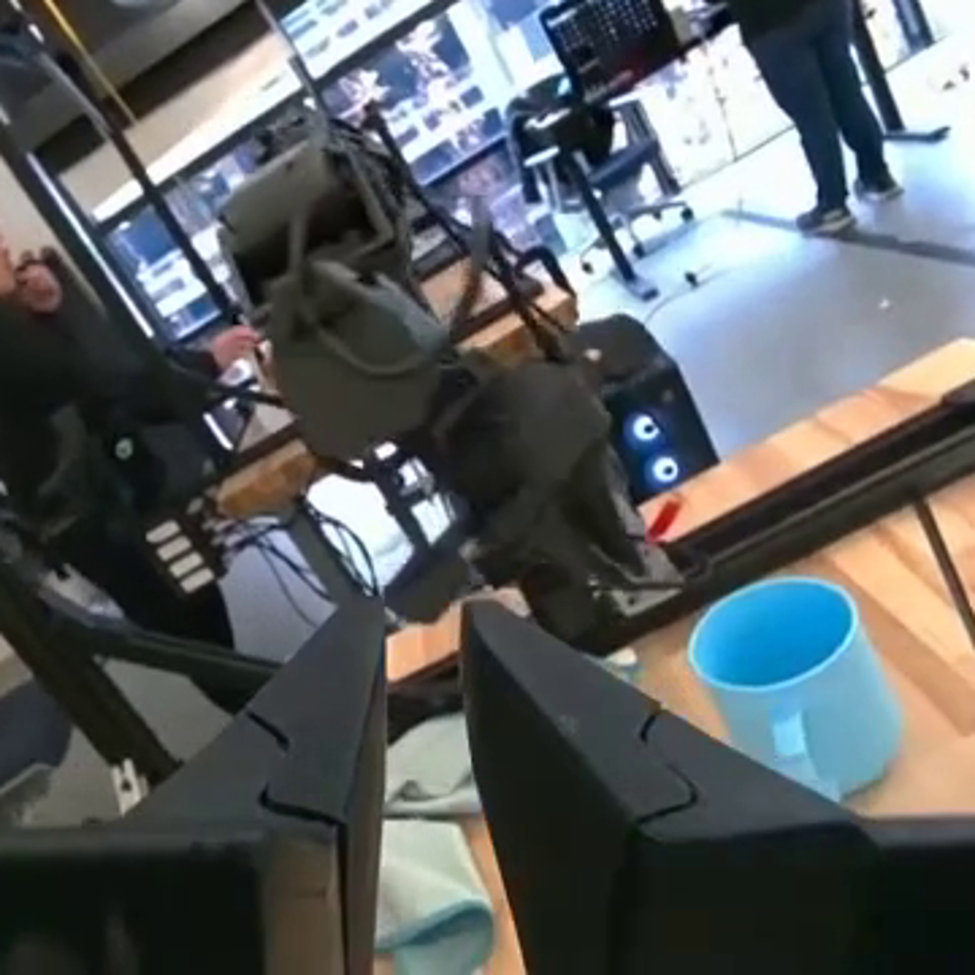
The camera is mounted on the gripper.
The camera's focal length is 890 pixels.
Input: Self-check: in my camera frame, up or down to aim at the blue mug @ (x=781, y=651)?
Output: Go down to aim at the blue mug @ (x=781, y=651).
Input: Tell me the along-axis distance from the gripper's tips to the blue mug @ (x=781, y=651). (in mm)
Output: Close to 327 millimeters.
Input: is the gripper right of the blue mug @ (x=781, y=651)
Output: no
